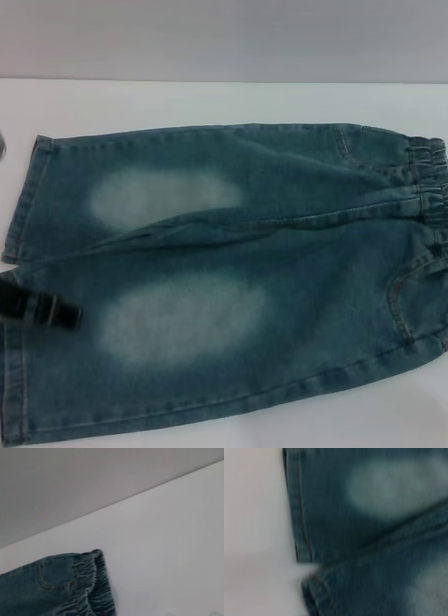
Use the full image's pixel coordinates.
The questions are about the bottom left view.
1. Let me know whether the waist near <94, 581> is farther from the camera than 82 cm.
no
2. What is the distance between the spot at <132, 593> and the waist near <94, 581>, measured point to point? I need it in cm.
6.1 cm
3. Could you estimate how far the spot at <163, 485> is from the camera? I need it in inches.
17.3 in
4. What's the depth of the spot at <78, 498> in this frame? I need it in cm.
43.3 cm
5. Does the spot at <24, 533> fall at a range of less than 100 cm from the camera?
yes
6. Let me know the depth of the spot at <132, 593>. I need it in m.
0.318 m
